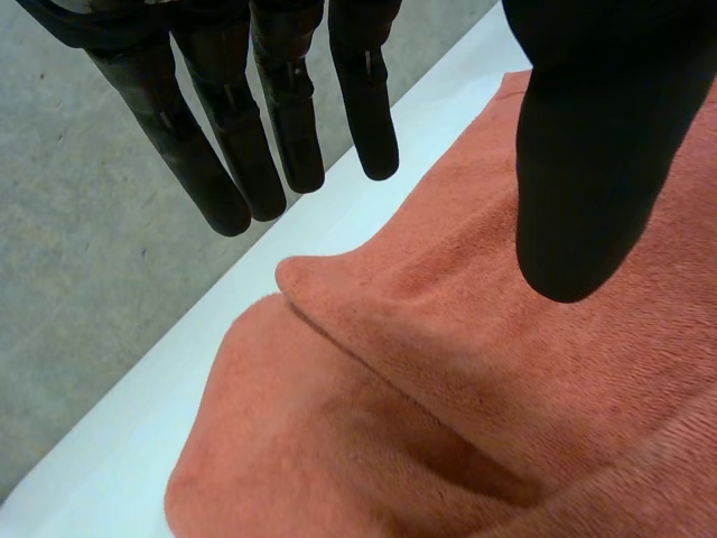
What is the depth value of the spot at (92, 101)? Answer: 0.497 m
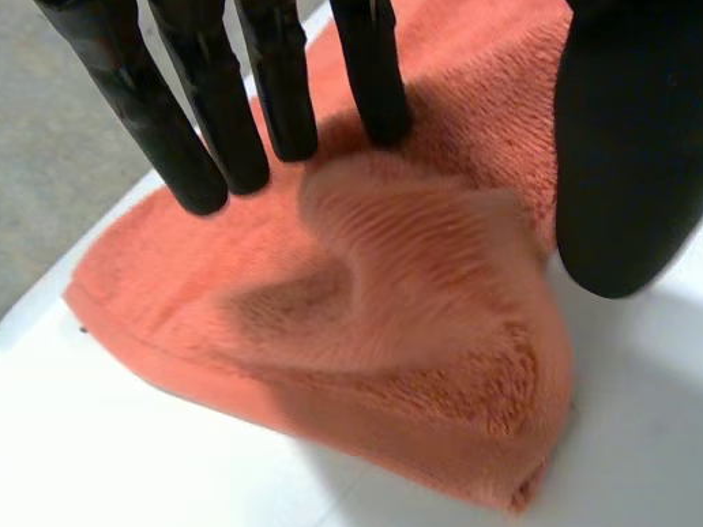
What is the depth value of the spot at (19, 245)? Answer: 0.556 m
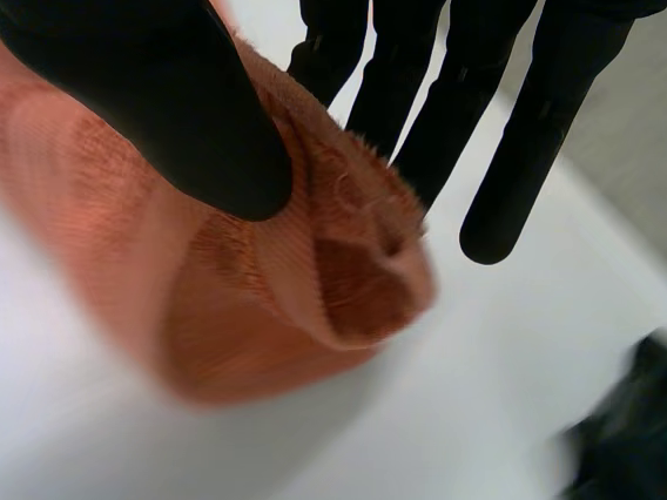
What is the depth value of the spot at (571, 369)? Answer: 0.318 m
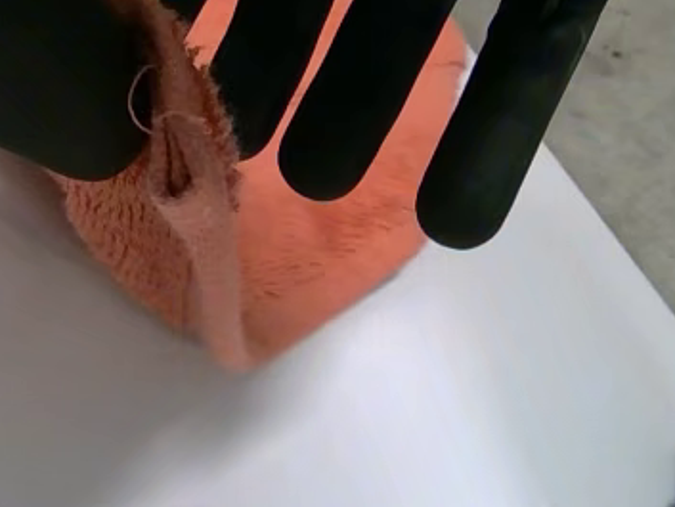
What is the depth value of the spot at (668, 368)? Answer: 0.452 m
